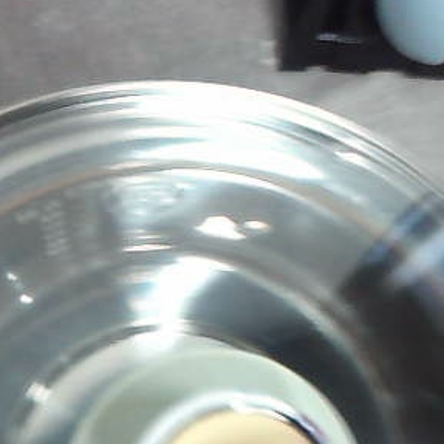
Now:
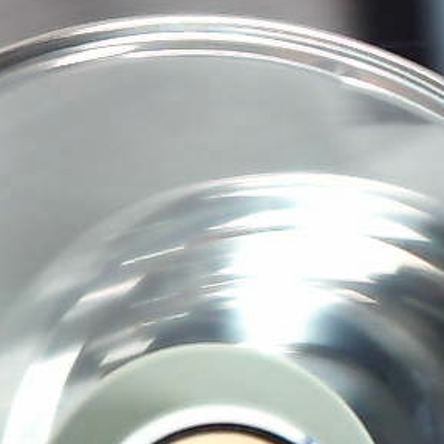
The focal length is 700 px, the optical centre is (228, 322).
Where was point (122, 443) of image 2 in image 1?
moved
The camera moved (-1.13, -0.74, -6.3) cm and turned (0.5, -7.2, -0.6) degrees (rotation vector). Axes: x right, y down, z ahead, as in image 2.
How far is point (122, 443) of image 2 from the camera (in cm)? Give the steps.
Match in image 1: it moved, so can't triangulate
Estimated depth ≈ 11.0 cm
